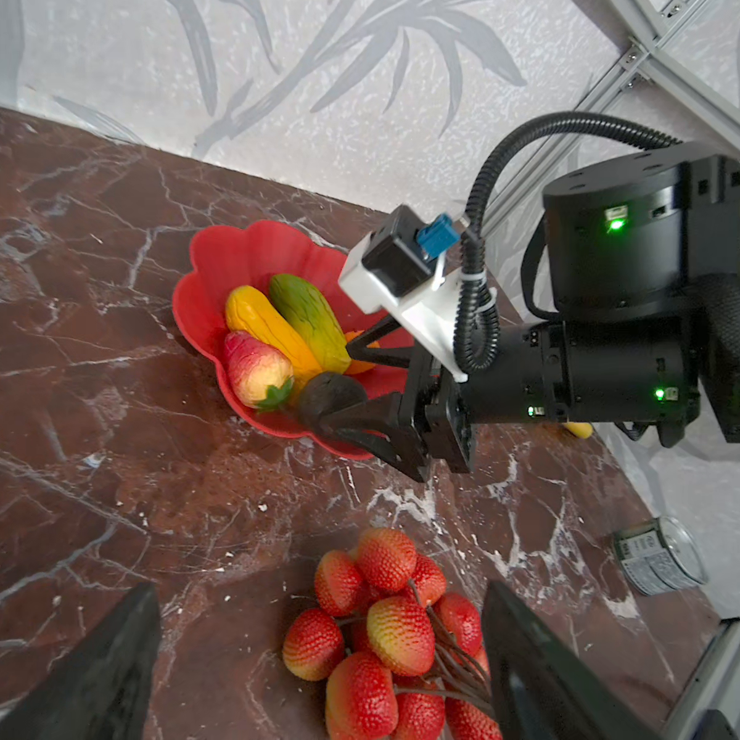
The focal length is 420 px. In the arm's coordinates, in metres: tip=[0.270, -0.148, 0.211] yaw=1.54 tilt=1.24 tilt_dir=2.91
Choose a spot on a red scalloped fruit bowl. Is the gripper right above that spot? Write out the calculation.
Red scalloped fruit bowl: pixel (238, 258)
Spot straight below the gripper: (135, 699)
Offset right in the picture ≈ 0.002 m
Offset up in the picture ≈ 0.329 m
Picture right, in the arm's axes = (cos(yaw), sin(yaw)) = (cos(1.54), sin(1.54)) = (0.031, 1.000)
Picture up, in the arm's axes = (-sin(yaw), cos(yaw)) = (-1.000, 0.031)
Move = offset right · picture right + offset up · picture up = 0.002 · (0.031, 1.000) + 0.329 · (-1.000, 0.031) = (-0.329, 0.012) m
Target = tip + move = (0.270, -0.148) + (-0.329, 0.012) = (-0.059, -0.136) m
Length of the move = √((-0.329)² + 0.012²) = 0.329 m
Lined up (within 0.02 m)? 0.329 ≥ 0.02, so no
